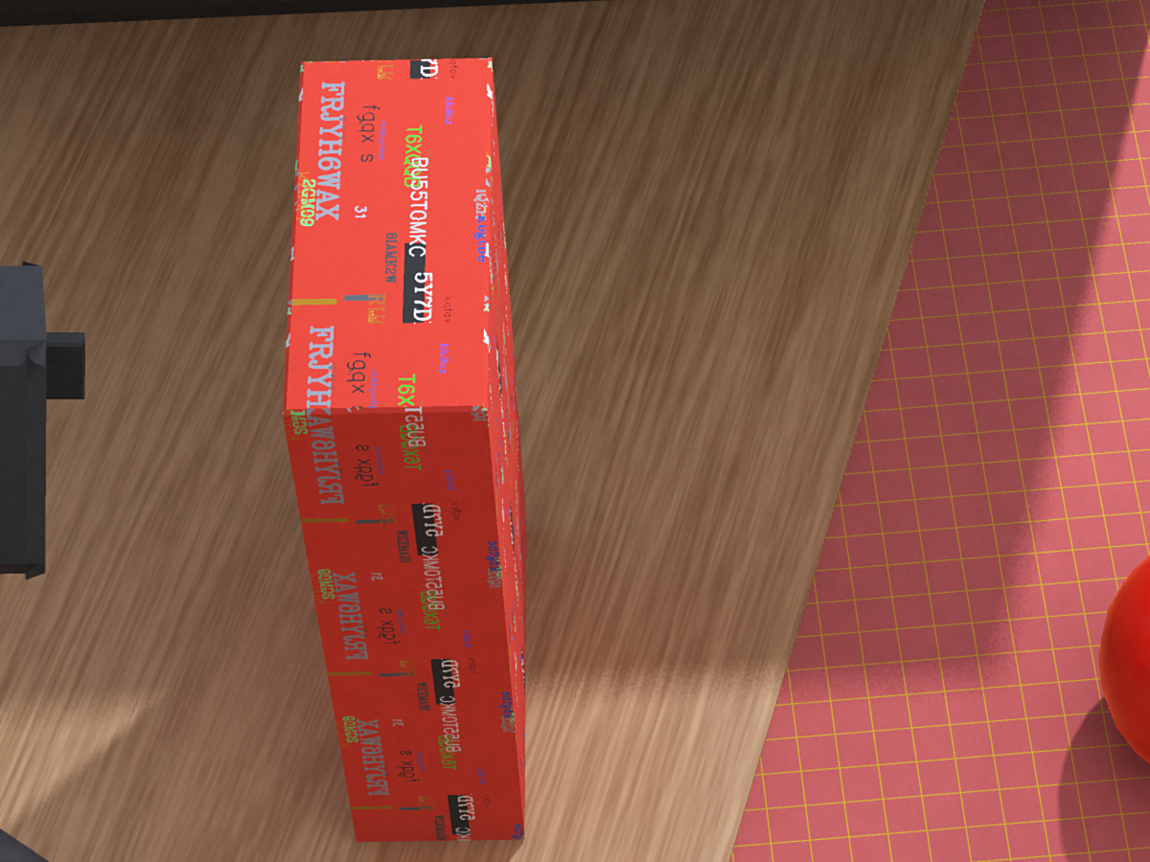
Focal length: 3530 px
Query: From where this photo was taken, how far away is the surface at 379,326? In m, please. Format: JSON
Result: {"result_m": 0.671}
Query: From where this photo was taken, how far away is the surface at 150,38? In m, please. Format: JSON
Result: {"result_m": 0.943}
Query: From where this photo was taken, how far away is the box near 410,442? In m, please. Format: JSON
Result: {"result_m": 0.670}
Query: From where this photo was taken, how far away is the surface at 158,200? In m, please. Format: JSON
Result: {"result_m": 0.912}
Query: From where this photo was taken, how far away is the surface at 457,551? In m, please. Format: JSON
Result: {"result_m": 0.702}
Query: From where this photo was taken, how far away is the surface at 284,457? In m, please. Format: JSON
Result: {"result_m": 0.866}
